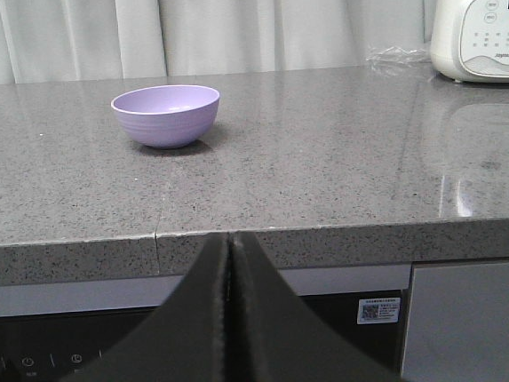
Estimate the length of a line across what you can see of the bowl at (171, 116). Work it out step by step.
Physical size ~ 11.5 cm
Edges: (115, 116), (215, 116)
Size in pixels = 215 - 115 = 100 px
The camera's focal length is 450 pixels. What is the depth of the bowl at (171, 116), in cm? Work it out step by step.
Depth = focal length * physical size / size in pixels = 450 * 11.5 / 100 = 51.8 cm
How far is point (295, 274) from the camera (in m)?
0.402
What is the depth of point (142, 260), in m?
0.376
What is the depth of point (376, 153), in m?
0.507
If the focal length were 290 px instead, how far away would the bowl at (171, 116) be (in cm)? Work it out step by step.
Depth = focal length * physical size / size in pixels = 290 * 11.5 / 100 = 33.4 cm
